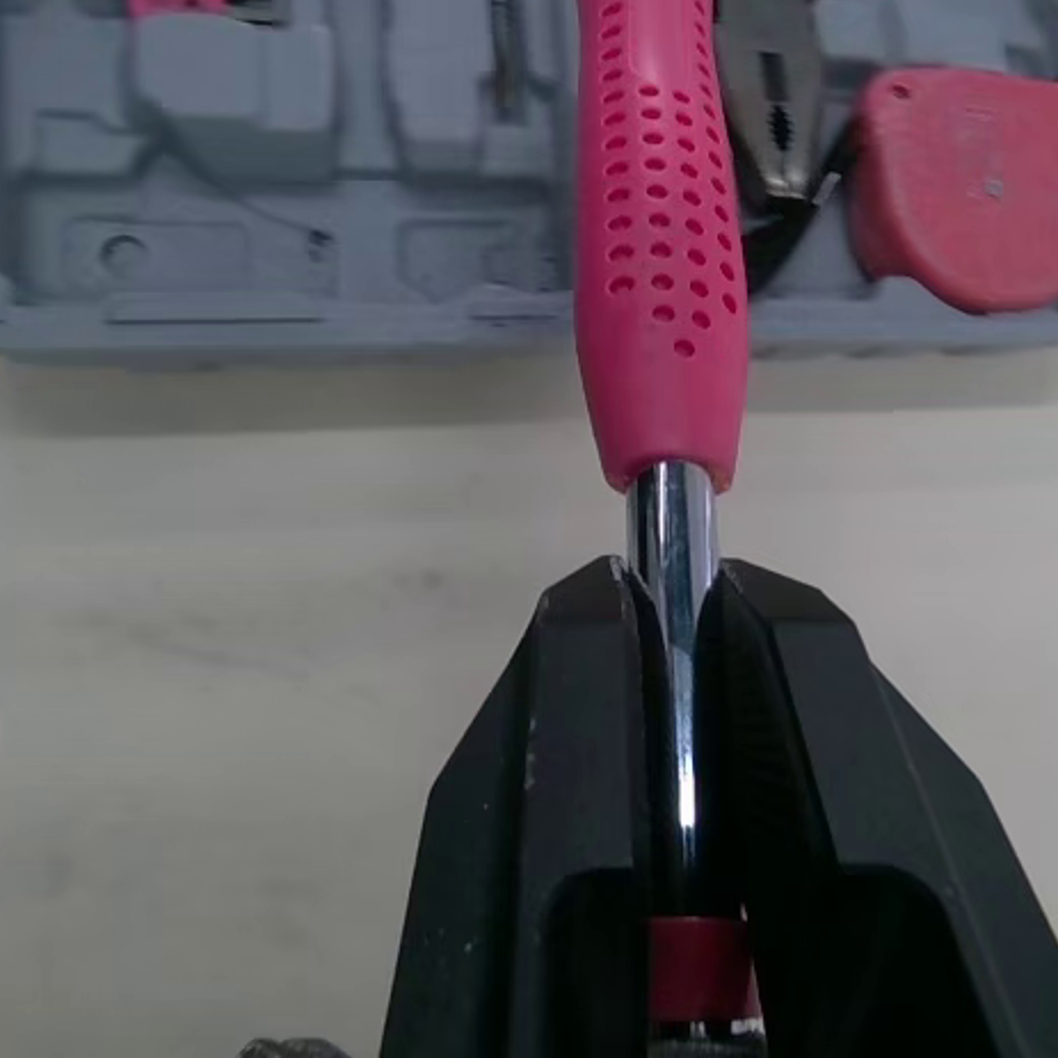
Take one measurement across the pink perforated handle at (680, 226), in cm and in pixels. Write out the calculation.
True size ~ 1.9 cm
Edges: (579, 226), (736, 226)
Size in the image = 736 - 579 = 157 px
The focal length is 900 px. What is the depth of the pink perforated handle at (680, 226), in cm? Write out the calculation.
Distance from the camera = focal length * true size / size in the image = 900 * 1.9 / 157 = 10.9 cm
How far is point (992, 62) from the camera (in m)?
0.206
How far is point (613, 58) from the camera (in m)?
0.119
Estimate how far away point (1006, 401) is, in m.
0.204
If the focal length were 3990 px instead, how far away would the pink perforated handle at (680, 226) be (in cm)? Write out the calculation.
Distance from the camera = focal length * true size / size in the image = 3990 * 1.9 / 157 = 48.3 cm
